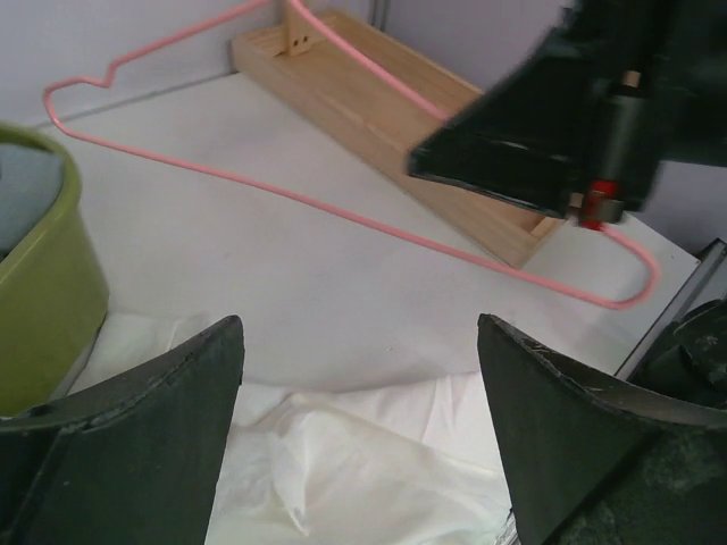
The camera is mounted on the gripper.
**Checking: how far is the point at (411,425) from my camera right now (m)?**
0.347 metres

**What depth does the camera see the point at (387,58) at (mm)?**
786 millimetres

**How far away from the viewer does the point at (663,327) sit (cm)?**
52.9 centimetres

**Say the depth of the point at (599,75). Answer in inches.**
5.9 inches

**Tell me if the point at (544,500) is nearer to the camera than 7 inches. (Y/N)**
Y

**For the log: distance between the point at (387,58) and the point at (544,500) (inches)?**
32.1 inches

